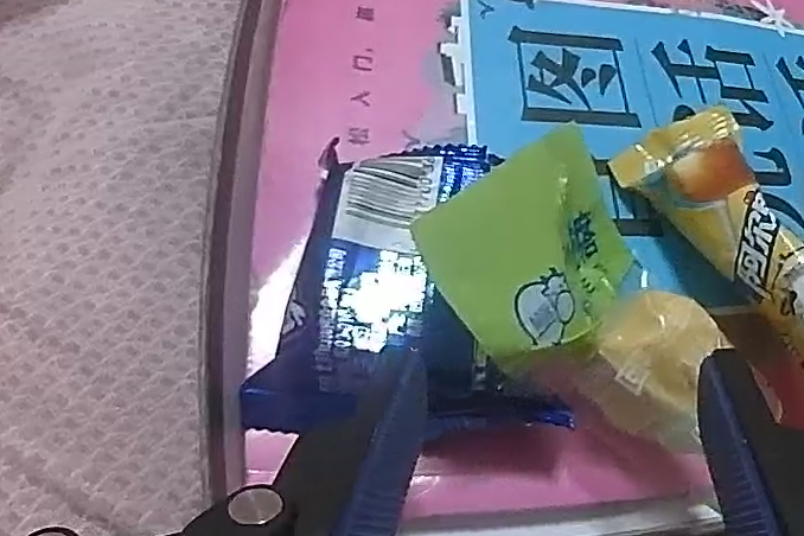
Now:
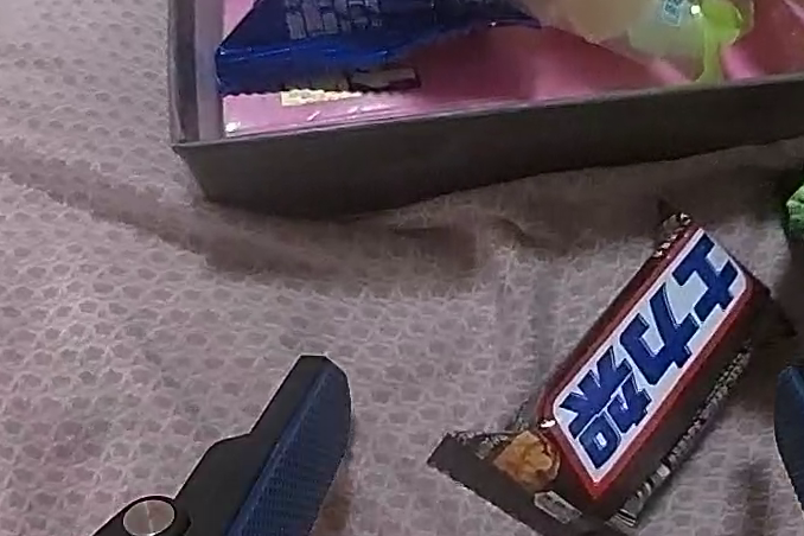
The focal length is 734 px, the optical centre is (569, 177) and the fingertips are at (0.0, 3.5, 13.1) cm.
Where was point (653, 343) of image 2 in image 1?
out of view
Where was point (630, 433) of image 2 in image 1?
out of view
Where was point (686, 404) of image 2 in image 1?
out of view
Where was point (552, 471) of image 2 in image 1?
out of view
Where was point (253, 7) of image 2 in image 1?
[281, 346]
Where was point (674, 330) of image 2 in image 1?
out of view
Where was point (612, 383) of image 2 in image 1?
out of view
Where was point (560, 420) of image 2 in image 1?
out of view
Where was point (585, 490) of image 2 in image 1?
out of view
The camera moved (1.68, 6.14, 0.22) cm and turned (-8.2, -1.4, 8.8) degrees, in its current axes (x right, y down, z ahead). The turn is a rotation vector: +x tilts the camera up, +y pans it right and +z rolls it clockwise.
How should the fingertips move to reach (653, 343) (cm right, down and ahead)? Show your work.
Match in image 1: out of view, so can't triangulate
Depth ~ 12.9 cm
Right of the camera = (x - centre x) * depth / focal length = (653 - 569) * 12.9 / 734 = 1.5 cm
Down from the camera = (y - centre y) * depth / focal length = (343 - 177) * 12.9 / 734 = 2.9 cm
Offset = (right, down, depth) - fingertips = (1.5, 2.9, 12.9) - (0.0, 3.5, 13.1) = (1.5, -0.6, -0.2) cm
Would the fingertips close on that exact spot? yes
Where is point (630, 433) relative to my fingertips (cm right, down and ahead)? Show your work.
Match in image 1: out of view, so can't triangulate
Depth ~ 11.8 cm
Right of the camera ~ 1.0 cm
Down from the camera ~ 4.3 cm
Offset = (right, down, depth) - fingertips = (1.0, 4.3, 11.8) - (0.0, 3.5, 13.1) = (1.0, 0.8, -1.3) cm
Would the fingertips close on that exact spot? yes
